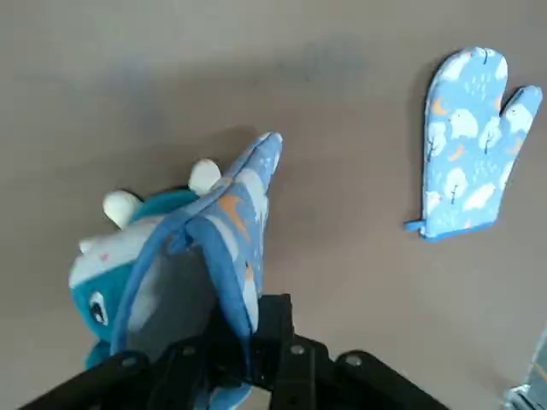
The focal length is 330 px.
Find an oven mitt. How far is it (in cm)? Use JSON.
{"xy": [473, 138], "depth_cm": 43.4}
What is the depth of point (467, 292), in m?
0.60
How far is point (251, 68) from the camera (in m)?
0.35
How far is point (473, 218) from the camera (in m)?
0.50
